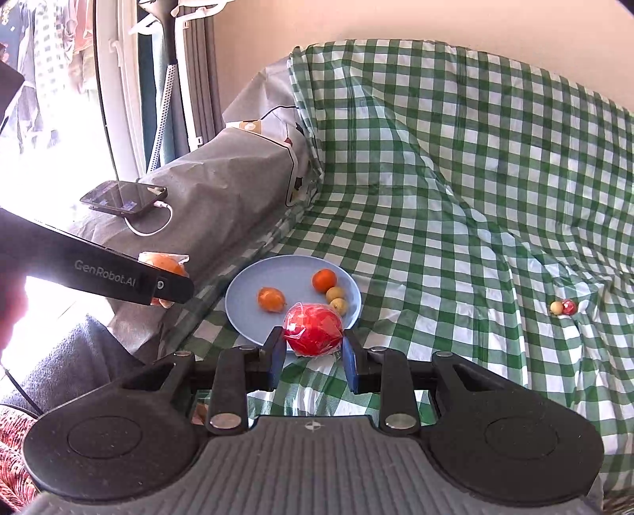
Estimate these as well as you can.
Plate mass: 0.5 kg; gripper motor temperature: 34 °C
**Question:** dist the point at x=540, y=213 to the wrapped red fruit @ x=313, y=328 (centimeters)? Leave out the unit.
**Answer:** 72.5

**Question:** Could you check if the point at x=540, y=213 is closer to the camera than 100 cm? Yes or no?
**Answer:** Yes

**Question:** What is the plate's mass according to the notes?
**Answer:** 0.5 kg

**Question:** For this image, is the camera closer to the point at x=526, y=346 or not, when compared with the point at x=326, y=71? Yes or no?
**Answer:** Yes

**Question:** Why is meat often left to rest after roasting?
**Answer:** Resting lets the juices settle so the meat stays moist when it is sliced.

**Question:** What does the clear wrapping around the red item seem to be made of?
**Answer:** Thin clear plastic

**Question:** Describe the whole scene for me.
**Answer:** A black gripper reaches toward a red item in clear plastic wrap, next to a pale blue plate holding small orange and tan round items. A green and white checkered cloth covers the surface and the back, with two more small round items lying on it to the right. On the left are a grey covering with a phone-like device and a white cable on it, a black arm with lettering, and a bright window.

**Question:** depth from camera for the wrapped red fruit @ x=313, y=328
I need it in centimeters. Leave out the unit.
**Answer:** 12.5

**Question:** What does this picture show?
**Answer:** A black robotic gripper is holding or about to grasp a plastic-wrapped red item beside a plate of small round items on a checkered cloth.

